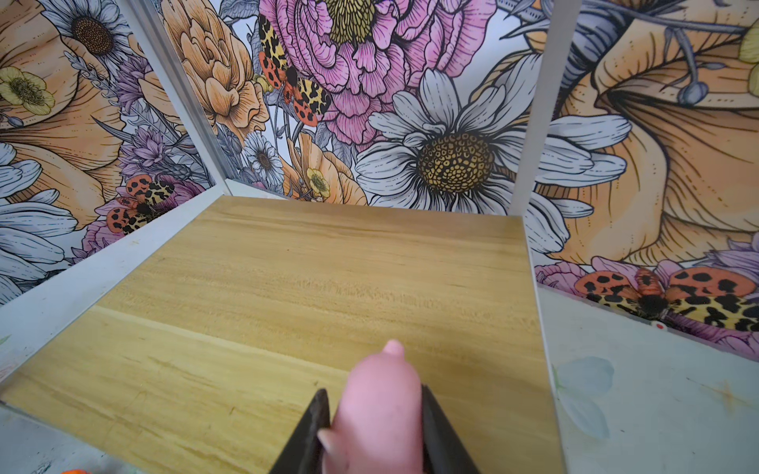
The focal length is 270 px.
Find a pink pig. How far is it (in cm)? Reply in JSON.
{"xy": [380, 402], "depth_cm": 7.9}
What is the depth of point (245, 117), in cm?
55.9
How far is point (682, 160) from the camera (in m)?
0.230
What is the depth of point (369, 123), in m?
0.391
